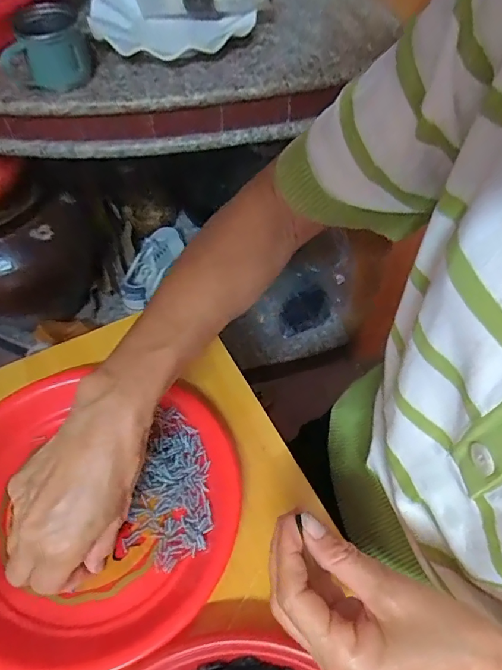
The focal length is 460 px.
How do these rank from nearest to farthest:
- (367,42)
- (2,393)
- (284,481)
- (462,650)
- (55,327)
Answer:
(462,650) → (284,481) → (2,393) → (367,42) → (55,327)

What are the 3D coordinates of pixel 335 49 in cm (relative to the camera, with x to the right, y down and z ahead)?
(9.2, -30.1, 56.2)

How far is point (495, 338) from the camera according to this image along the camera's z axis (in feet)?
0.718

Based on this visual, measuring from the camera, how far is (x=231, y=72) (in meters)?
0.541

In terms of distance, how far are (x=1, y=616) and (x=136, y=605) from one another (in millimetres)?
91

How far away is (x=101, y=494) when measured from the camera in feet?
0.866

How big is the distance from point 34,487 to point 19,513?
1.8 cm

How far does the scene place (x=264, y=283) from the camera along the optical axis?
369 millimetres

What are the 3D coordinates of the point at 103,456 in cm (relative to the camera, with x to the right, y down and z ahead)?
(-8.7, 7.3, 26.5)

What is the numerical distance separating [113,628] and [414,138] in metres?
0.359

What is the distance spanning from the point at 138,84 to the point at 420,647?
560 mm

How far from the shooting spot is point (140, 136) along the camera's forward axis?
1.806 feet

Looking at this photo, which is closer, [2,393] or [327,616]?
[327,616]

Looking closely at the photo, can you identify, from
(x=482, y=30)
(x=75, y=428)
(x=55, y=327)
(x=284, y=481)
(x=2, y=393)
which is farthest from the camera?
(x=55, y=327)

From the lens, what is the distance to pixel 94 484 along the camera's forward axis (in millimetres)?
262

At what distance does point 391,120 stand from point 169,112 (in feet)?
1.038

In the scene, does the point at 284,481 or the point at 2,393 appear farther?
the point at 2,393

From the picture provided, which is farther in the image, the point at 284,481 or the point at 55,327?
the point at 55,327

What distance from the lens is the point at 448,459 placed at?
271mm

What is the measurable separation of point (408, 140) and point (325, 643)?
0.889 feet

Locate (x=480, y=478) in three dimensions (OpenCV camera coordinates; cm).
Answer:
(12.4, 7.9, 24.1)

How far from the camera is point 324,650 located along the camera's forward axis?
0.669 feet

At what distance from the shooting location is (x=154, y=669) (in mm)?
262
